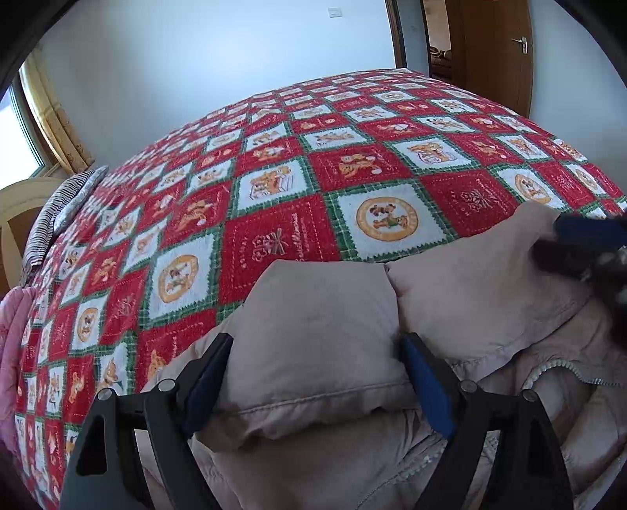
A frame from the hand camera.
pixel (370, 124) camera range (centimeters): 31.8
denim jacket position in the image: not found
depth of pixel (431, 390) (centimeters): 7.0
